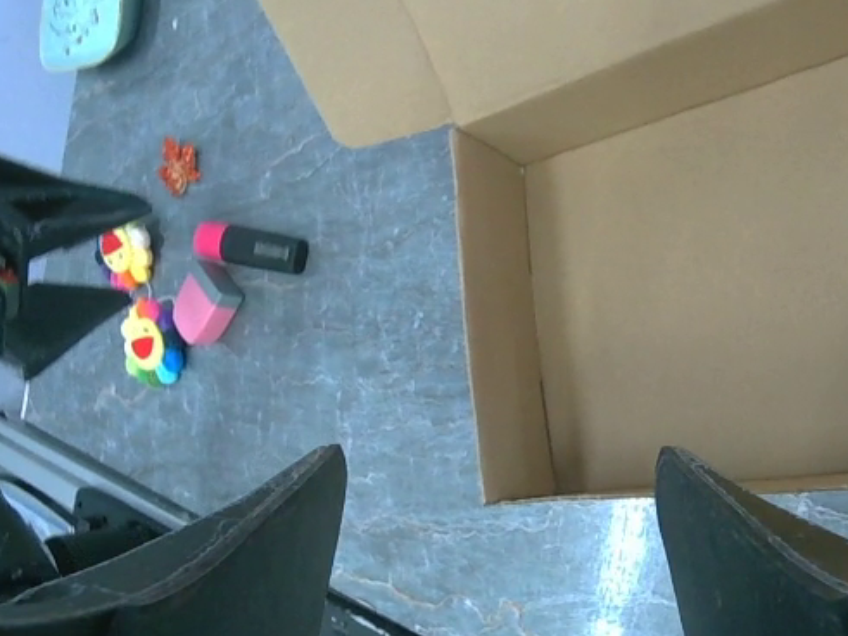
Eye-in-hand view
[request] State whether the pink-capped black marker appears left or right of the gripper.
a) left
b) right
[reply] a
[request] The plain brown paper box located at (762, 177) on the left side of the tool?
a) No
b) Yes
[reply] a
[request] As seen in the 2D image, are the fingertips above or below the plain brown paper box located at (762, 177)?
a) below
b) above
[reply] a
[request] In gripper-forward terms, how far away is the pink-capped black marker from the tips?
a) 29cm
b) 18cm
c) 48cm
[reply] a
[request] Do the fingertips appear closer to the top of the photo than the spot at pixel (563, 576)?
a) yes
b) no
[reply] a
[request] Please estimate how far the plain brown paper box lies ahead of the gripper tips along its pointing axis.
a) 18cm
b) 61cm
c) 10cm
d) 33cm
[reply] a
